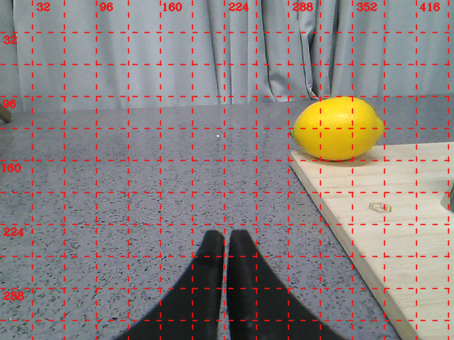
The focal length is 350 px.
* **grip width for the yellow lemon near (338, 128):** 7.1 cm
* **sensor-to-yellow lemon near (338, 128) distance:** 33.9 cm
